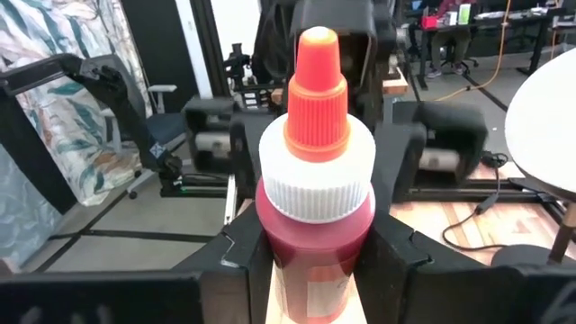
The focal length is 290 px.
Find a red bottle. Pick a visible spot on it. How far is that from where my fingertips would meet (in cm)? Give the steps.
Where the fingertips would meet: pixel (315, 209), depth ≈ 10.9 cm
Red bottle: pixel (315, 193), depth ≈ 6.4 cm
Ahead = object depth − fingertip depth = 6.4 − 10.9 = -4.5 cm
Right of the fingertips ≈ -0.4 cm
Down from the fingertips ≈ -1.1 cm
Straight-line distance = √(ahead² + right² + down²) = √((-4.5)² + (-0.4)² + (-1.1)²) = 4.6 cm
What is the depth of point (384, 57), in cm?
16.4
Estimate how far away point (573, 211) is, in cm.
40.8
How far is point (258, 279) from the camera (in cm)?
7.3
